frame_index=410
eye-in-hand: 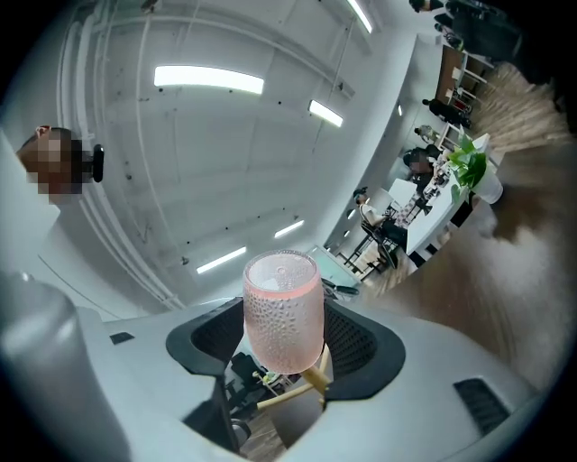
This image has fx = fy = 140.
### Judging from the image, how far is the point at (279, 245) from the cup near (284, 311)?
approximately 4.92m

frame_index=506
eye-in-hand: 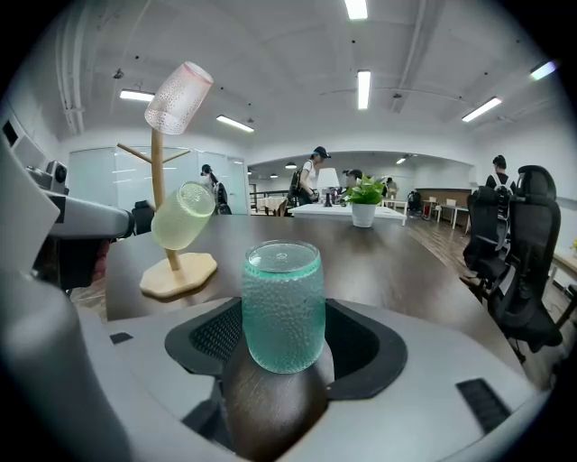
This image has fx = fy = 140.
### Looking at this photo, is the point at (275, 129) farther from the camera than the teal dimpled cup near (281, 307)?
yep

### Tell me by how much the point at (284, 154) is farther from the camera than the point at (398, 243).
approximately 3.98m

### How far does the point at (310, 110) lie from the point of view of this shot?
approximately 3.33m

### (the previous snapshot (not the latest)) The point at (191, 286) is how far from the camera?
approximately 3.17m

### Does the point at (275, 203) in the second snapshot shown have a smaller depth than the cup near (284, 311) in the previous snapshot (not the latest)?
nope

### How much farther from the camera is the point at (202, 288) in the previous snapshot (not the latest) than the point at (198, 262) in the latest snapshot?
2.99m

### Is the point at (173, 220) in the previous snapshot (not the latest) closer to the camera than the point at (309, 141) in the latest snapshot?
yep

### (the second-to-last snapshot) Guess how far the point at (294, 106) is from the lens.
approximately 2.38m

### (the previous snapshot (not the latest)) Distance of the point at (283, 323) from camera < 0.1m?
yep

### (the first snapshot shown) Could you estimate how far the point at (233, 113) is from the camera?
approximately 1.83m

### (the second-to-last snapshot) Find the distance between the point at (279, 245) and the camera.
approximately 4.97m

